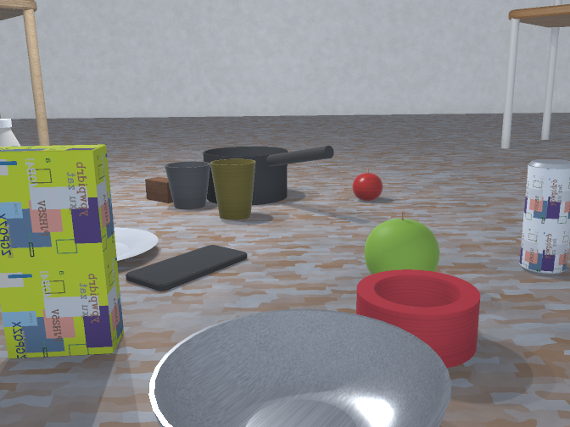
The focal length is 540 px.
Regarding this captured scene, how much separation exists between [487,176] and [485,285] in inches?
30.46

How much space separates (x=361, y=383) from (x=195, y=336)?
12.6 cm

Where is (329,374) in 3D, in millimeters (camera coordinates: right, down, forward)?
(34, 122, 406)

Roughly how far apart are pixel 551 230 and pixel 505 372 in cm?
25.8

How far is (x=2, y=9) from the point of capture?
1.48 m

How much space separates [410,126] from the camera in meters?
2.86

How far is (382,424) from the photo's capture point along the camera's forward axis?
352 millimetres

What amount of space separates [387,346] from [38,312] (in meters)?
0.29

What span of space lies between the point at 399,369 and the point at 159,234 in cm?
54.8

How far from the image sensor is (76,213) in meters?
0.44

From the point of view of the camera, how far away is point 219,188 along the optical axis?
3.003ft

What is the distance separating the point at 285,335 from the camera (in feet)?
1.40

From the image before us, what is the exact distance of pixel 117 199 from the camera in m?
1.11

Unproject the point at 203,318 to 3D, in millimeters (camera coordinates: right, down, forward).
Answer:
(-80, 105, 536)

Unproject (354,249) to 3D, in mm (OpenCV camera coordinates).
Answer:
(98, 50, 749)

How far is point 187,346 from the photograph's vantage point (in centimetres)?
38.1

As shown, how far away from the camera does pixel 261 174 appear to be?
1.03 m

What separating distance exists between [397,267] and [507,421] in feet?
0.73

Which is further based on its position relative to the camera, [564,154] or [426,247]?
[564,154]
